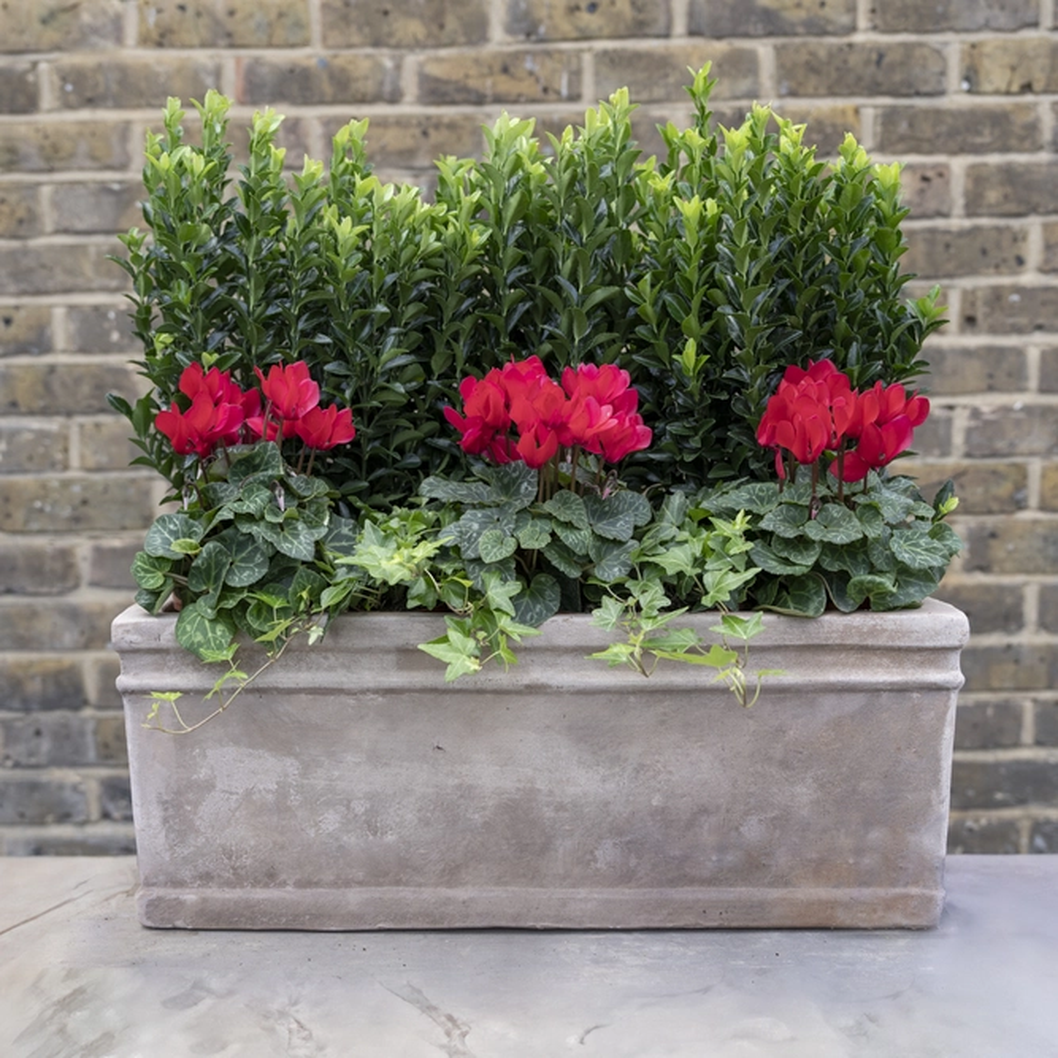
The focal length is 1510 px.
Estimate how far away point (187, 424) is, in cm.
115.4
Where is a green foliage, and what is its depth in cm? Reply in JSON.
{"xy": [519, 283], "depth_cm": 131.7}
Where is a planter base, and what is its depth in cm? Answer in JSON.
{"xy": [536, 906], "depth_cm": 115.6}
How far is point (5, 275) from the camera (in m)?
1.596
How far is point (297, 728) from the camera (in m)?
1.145
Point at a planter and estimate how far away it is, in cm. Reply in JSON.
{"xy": [552, 784], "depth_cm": 114.6}
